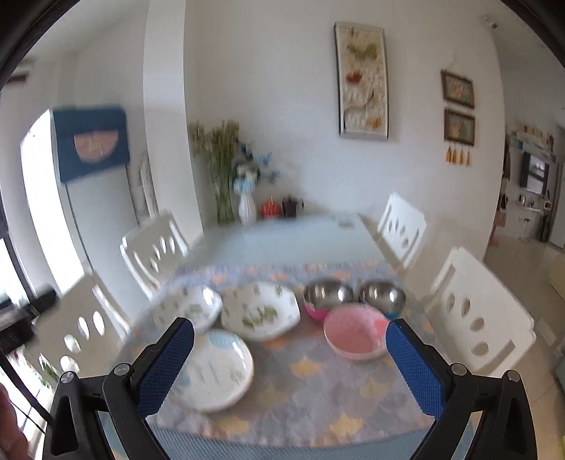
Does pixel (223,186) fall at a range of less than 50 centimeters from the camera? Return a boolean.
False
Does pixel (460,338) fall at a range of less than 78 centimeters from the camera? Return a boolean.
True
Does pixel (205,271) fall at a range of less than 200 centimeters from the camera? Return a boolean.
True
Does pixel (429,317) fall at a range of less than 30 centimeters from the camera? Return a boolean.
False
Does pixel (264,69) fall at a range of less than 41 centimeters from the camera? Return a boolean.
False
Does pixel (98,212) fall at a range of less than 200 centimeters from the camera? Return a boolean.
True
